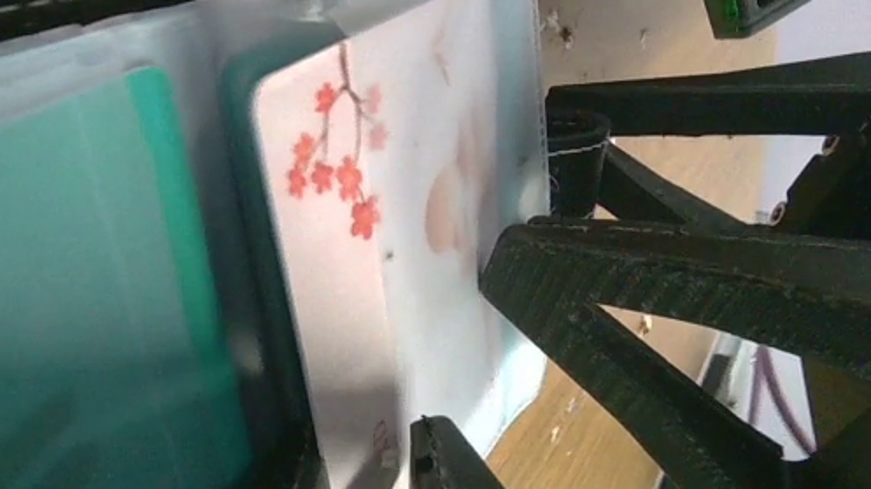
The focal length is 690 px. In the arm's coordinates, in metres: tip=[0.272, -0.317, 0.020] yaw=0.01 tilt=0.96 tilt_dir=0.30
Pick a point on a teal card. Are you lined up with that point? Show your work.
Teal card: pixel (0, 314)
Where the gripper would land, going straight down: (369, 460)
Gap right in the image ≈ -0.046 m
Gap up in the image ≈ 0.035 m
Image right, in the arm's axes = (cos(yaw), sin(yaw)) = (cos(0.01), sin(0.01)) = (1.000, 0.010)
Image up, in the arm's axes = (-sin(yaw), cos(yaw)) = (-0.010, 1.000)
Move = gap right × image right + gap up × image up = -0.046 × (1.000, 0.010) + 0.035 × (-0.010, 1.000) = (-0.046, 0.035) m
New position = tip + move = (0.272, -0.317) + (-0.046, 0.035) = (0.226, -0.282) m
Distance to move = √((-0.046)² + 0.035²) = 0.058 m
Lined up (within 0.02 m)? 0.058 ≥ 0.02, so no
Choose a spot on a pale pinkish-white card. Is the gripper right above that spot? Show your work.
Pale pinkish-white card: pixel (393, 242)
Where the gripper would land, going straight down: (369, 460)
Gap right in the image ≈ 0.001 m
Gap up in the image ≈ 0.031 m
Image right, in the arm's axes = (cos(yaw), sin(yaw)) = (cos(0.01), sin(0.01)) = (1.000, 0.010)
Image up, in the arm's axes = (-sin(yaw), cos(yaw)) = (-0.010, 1.000)
Move = gap right × image right + gap up × image up = 0.001 × (1.000, 0.010) + 0.031 × (-0.010, 1.000) = (0.001, 0.031) m
New position = tip + move = (0.272, -0.317) + (0.001, 0.031) = (0.273, -0.286) m
Distance to move = √(0.001² + 0.031²) = 0.031 m
Lined up (within 0.02 m)? 0.031 ≥ 0.02, so no
